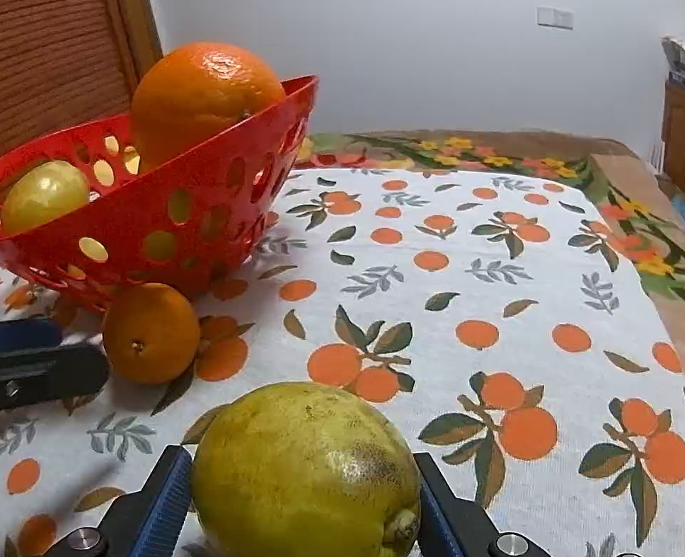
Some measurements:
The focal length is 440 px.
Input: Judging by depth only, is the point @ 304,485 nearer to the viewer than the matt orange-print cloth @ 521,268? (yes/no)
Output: yes
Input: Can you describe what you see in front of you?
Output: My gripper is at a yellow-green fruit over a white cloth printed with oranges and leaves, with a small orange fruit and a tilted red basket of fruit nearby.
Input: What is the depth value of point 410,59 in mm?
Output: The camera is 1879 mm from point 410,59.
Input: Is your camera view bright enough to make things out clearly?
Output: Yes, it's well lit.
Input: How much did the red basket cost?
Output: I can't tell from the photo.
